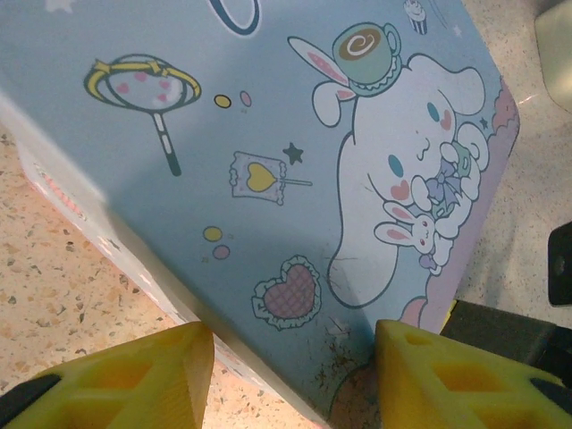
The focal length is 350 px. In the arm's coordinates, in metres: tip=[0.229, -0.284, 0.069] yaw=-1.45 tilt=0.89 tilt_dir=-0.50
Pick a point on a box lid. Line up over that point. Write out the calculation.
Box lid: at (269, 134)
Going straight down, the gripper lands at: (290, 341)
Error right in the image ≈ -0.014 m
Error up in the image ≈ 0.053 m
Image right, in the arm's axes = (cos(yaw), sin(yaw)) = (cos(-1.45), sin(-1.45)) = (0.121, -0.993)
Image up, in the arm's axes = (-sin(yaw), cos(yaw)) = (0.993, 0.121)
Move = error right × image right + error up × image up = -0.014 × (0.121, -0.993) + 0.053 × (0.993, 0.121) = (0.051, 0.020) m
Target = tip + move = (0.229, -0.284) + (0.051, 0.020) = (0.280, -0.264) m
Length of the move = √(0.051² + 0.020²) = 0.055 m
Already lined up (within 0.02 m)? 0.055 ≥ 0.02, so no
